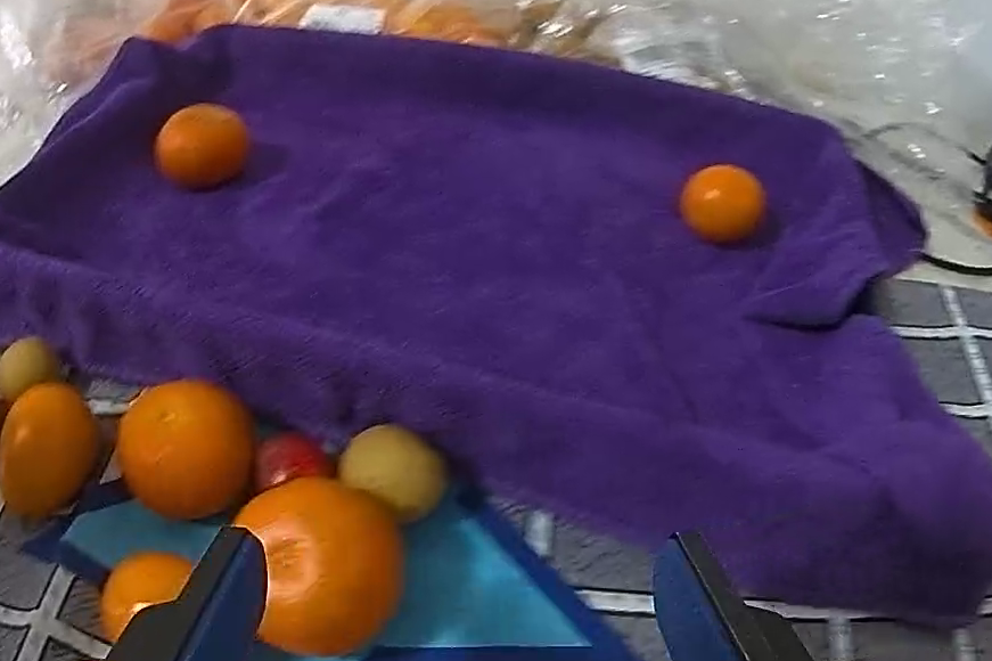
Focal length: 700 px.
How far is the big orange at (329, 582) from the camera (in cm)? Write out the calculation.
Real size ≈ 4.1 cm
Opposite edges: (307, 477), (344, 653)
Size in the image = √((344 − 307)² + (653 − 477)²) = 180 px
Depth = focal length × real size / size in the image = 700 × 4.1 / 180 = 15.9 cm
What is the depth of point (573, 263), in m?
0.253
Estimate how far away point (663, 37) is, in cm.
32.0
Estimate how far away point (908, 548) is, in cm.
15.3
